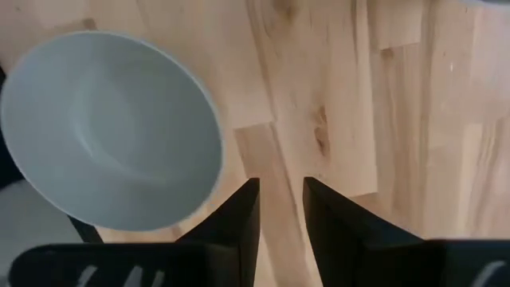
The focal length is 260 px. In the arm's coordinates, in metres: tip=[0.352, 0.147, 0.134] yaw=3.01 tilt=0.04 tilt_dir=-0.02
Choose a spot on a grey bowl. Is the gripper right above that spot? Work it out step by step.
Grey bowl: at (112, 131)
Where the gripper would land: (277, 111)
Offset right in the image ~ -0.156 m
Offset up in the image ~ -0.020 m
Image right, in the arm's axes = (cos(yaw), sin(yaw)) = (cos(3.01), sin(3.01)) = (-0.991, 0.131)
Image up, in the arm's axes = (-sin(yaw), cos(yaw)) = (-0.131, -0.991)
Move = offset right * image right + offset up * image up = -0.156 * (-0.991, 0.131) + (-0.020) * (-0.131, -0.991) = (0.157, -0.001) m
Target = tip + move = (0.352, 0.147) + (0.157, -0.001) = (0.509, 0.146) m
Distance to move = sqrt(0.157**2 + (-0.001)**2) = 0.157 m
Lined up (within 0.02 m)? 0.157 >= 0.02, so no
